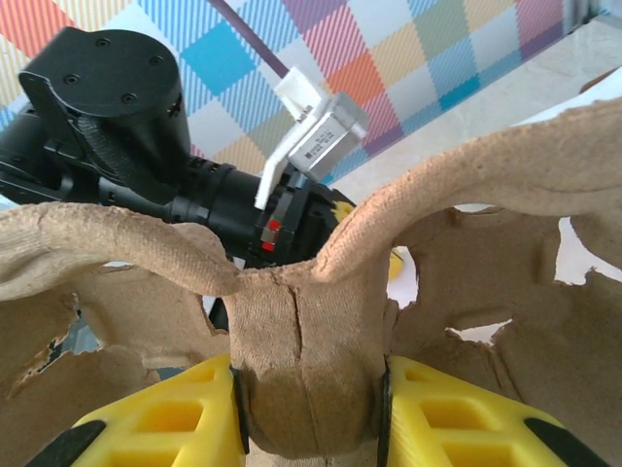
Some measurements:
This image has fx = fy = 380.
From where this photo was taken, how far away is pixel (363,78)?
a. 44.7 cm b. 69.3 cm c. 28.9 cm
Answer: b
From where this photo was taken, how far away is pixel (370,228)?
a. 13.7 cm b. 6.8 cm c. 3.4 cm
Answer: b
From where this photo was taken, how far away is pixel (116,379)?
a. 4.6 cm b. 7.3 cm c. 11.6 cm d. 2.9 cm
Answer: c
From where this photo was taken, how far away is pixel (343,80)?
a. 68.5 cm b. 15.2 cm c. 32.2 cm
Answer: a
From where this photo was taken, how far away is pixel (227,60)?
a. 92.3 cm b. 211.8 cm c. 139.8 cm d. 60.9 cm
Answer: d
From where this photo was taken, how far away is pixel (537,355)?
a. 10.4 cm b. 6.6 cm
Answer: a
